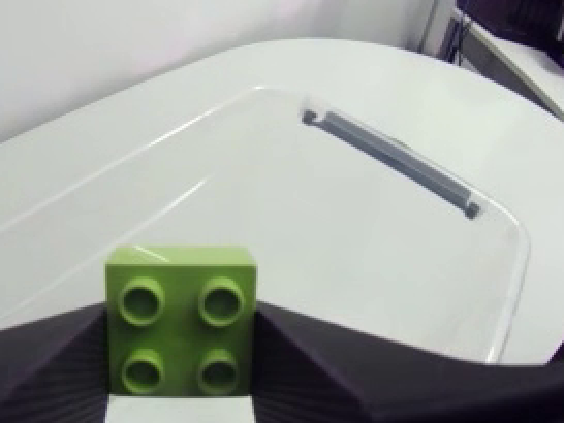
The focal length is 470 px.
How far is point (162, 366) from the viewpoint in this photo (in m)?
0.10

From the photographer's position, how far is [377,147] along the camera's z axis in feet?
0.91

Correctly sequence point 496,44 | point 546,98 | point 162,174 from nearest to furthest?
point 162,174
point 546,98
point 496,44

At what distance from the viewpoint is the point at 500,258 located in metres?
0.24

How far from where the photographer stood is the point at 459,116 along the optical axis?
734 millimetres

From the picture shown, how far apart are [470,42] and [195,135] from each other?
53.11 inches

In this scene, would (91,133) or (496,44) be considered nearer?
(91,133)

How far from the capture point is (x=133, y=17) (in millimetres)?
533

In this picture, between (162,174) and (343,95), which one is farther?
(343,95)

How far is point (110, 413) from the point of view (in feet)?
0.92

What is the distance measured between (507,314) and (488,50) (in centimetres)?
128.0

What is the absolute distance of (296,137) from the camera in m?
0.29

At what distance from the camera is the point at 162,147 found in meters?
0.22

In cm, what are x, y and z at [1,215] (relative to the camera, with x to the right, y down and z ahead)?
(-25.5, 0.6, 37.4)

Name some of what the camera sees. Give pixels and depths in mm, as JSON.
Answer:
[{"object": "lime brick", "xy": [182, 324], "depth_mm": 96}]

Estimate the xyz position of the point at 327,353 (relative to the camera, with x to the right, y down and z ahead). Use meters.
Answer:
(0.007, 0.021, 0.066)

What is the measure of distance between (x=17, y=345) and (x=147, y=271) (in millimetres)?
37

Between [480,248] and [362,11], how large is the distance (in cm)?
106.8
